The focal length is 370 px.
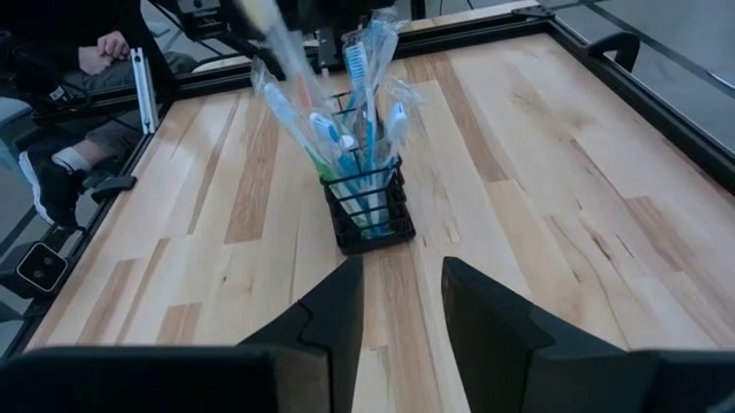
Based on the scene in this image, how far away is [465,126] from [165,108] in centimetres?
56.0

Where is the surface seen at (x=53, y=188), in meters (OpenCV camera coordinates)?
(-1.003, -0.061, 1.179)

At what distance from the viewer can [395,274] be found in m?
0.366

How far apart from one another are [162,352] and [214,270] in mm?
402

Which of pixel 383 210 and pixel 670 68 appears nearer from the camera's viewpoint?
pixel 383 210

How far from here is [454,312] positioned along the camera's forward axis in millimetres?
92

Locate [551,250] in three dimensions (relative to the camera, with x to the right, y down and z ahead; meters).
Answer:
(0.177, 0.041, 0.356)

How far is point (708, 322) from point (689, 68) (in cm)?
244.3

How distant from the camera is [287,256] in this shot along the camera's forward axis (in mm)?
404

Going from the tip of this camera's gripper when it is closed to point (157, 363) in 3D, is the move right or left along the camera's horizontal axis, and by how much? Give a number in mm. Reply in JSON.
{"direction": "left", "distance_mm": 30}

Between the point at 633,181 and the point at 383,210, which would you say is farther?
the point at 633,181

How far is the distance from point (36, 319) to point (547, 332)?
516 millimetres

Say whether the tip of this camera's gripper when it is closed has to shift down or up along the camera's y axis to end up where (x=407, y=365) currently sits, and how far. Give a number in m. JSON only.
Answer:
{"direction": "down", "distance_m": 0.110}

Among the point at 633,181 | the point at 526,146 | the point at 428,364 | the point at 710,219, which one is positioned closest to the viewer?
the point at 428,364

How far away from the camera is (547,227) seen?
376 millimetres

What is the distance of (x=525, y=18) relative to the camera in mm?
700

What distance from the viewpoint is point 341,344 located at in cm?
6.7

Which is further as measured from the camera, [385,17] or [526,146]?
[526,146]

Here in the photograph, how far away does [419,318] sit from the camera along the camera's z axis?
33.0 cm

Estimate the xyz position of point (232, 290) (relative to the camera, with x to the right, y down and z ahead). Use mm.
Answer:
(-139, 86, 383)

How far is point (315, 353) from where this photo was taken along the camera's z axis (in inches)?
2.09

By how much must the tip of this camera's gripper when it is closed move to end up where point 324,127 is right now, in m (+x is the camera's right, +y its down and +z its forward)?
(-0.041, -0.076, 0.160)

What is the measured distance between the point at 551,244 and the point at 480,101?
277mm

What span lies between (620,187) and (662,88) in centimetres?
207.4

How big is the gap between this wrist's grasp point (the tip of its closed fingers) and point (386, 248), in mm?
283

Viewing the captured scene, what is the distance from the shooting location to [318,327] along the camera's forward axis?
0.211 ft

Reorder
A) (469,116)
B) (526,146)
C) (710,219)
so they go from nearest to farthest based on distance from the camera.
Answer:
(710,219) → (526,146) → (469,116)
